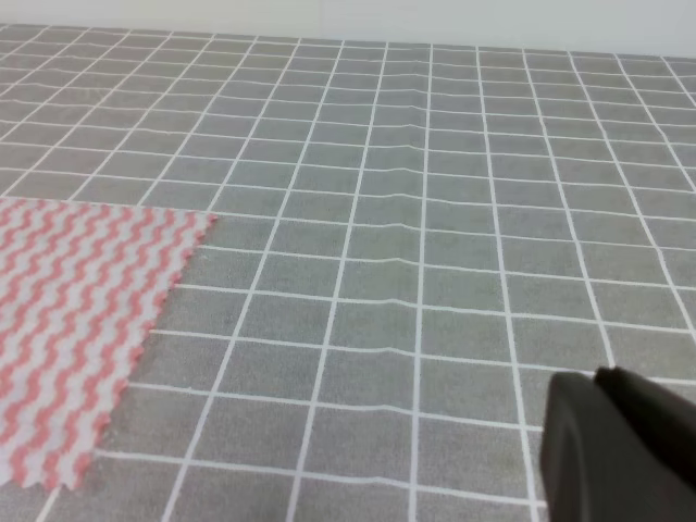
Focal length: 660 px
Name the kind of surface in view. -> Grey surface with white grid lines
Depth estimate for pixel (91, 170), please. -> 48 cm
What margin of depth does pixel (639, 204) have over pixel (127, 362)? -> 12 cm
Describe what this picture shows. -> A red and white cloth with wavy stripes lies at the left of a grey surface marked with a white grid, with part of a dark gripper at the lower right.
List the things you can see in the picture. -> Striped cloth, grid-lined surface, dark gripper part
Give me the range from the camera to the pink towel at (77, 326). -> 34 cm
In three-dimensional space, how far apart are the pink towel at (77, 326) and pixel (143, 368)? -> 5 cm
